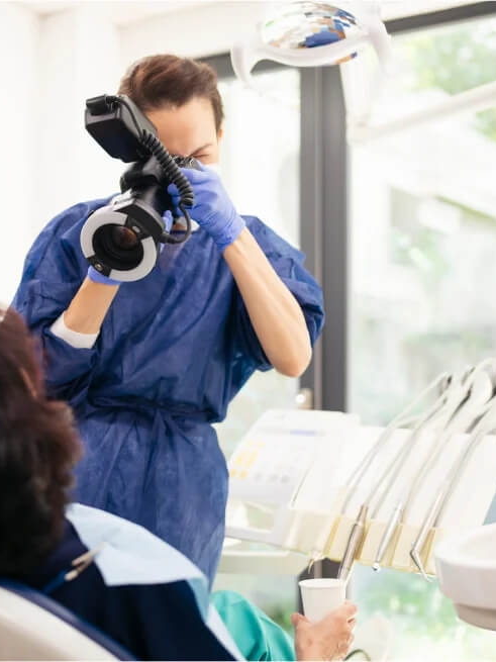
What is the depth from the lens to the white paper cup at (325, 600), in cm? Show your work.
Opposite edges: (300, 599), (346, 599)
True size across the line of sight: about 7.2 cm
Size in the image = 346 - 300 = 46 px
Focal length: about 910 px
Distance = focal length * true size / size in the image = 910 * 7.2 / 46 = 142.4 cm
